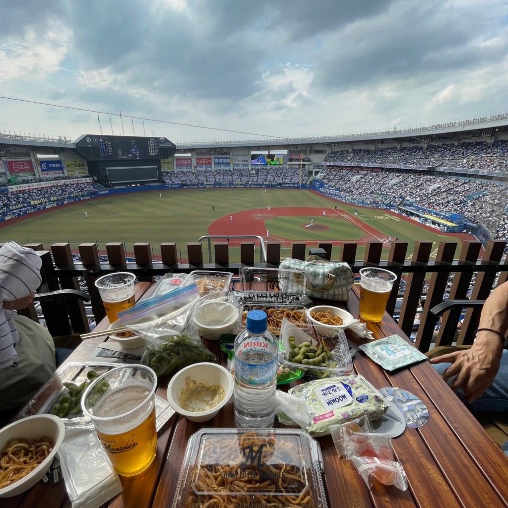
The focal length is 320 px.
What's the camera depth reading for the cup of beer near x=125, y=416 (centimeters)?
Approximately 40.9 centimetres

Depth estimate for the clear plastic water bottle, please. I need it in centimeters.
Approximately 48.0 centimetres

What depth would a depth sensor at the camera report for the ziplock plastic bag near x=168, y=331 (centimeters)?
Approximately 61.7 centimetres

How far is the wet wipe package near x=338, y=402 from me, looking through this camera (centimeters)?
Approximately 52.3 centimetres

